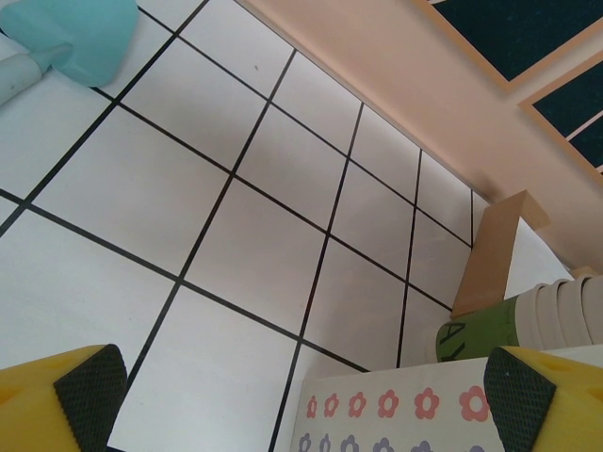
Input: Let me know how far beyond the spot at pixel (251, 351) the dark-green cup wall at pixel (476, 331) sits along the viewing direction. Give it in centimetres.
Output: 4.9 cm behind.
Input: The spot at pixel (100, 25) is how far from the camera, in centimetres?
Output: The camera is 27.1 cm from the spot at pixel (100, 25).
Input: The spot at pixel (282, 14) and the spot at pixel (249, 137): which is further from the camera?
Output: The spot at pixel (282, 14) is the more distant one.
